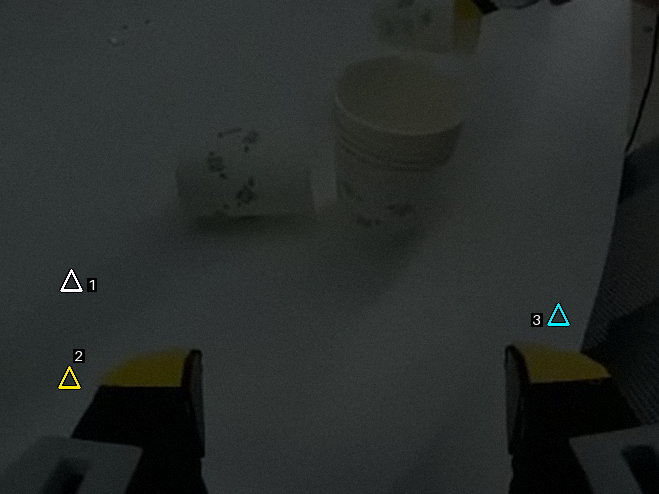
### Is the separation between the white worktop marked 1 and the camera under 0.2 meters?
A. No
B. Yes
A. No

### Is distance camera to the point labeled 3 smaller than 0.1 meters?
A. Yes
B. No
B. No

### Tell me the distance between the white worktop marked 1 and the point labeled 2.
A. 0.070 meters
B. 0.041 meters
A. 0.070 meters

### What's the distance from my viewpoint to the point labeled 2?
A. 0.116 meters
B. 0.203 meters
B. 0.203 meters

